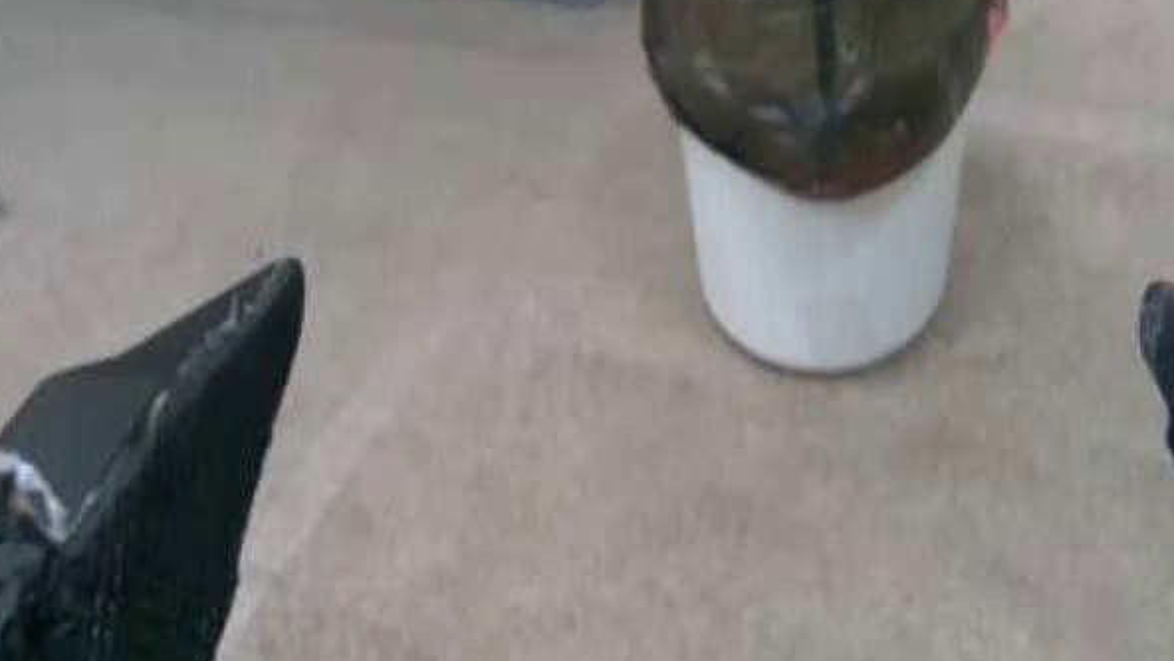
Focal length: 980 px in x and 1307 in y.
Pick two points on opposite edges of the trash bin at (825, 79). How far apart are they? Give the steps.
Actual size ~ 21.5 cm
Edge pixels: (650, 70), (975, 87)
Size in the image = sqrt((975 - 650)**2 + (87 - 70)**2) = 325 px
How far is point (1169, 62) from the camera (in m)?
0.920
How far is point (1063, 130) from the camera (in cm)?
88.0
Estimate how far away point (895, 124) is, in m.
0.608
